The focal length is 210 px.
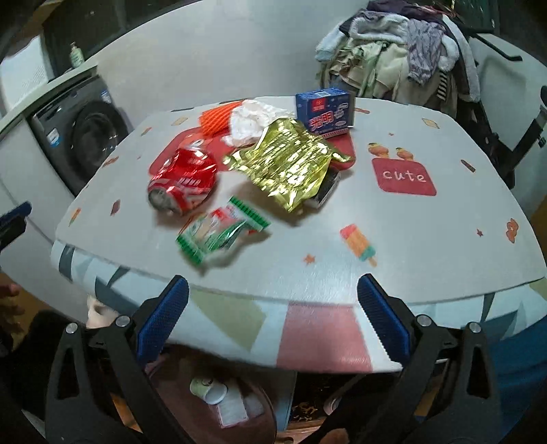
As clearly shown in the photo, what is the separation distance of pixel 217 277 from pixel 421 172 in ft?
1.033

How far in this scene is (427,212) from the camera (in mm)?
213

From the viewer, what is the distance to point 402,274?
6.85 inches

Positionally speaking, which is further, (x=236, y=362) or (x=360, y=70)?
(x=360, y=70)

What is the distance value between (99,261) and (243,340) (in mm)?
253

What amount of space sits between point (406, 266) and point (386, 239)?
0.037 metres

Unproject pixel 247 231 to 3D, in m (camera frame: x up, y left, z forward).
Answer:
(-0.013, 0.027, 0.214)

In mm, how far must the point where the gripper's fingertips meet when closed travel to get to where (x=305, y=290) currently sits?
67

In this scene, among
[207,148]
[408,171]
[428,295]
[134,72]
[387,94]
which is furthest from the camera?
[134,72]

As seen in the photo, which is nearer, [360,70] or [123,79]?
[360,70]

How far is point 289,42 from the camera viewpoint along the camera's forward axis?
84.0cm

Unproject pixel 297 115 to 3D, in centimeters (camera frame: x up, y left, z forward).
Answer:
(17.0, -4.0, 31.5)

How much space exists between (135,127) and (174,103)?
0.346 m

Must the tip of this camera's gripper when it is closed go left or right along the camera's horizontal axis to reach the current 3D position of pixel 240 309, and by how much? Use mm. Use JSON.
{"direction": "left", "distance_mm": 32}

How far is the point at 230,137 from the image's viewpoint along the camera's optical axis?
316 mm

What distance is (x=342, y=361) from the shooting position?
144mm

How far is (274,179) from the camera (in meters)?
0.232

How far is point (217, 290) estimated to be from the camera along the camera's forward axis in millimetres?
194

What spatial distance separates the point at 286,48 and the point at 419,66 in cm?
73.1

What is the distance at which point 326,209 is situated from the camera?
0.239 m

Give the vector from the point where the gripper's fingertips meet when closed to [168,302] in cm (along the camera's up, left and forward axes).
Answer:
(-0.2, 5.0, -4.7)

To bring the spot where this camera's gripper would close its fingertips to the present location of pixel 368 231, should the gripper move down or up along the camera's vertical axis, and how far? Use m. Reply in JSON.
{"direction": "up", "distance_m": 0.023}

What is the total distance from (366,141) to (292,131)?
0.146 m

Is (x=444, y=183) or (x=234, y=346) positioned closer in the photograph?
(x=234, y=346)

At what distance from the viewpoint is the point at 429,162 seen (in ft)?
0.891

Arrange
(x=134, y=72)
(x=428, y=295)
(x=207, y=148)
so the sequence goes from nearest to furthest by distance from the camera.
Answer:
(x=428, y=295) < (x=207, y=148) < (x=134, y=72)

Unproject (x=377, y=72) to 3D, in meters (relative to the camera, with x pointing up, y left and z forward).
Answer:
(0.525, -0.370, 0.548)
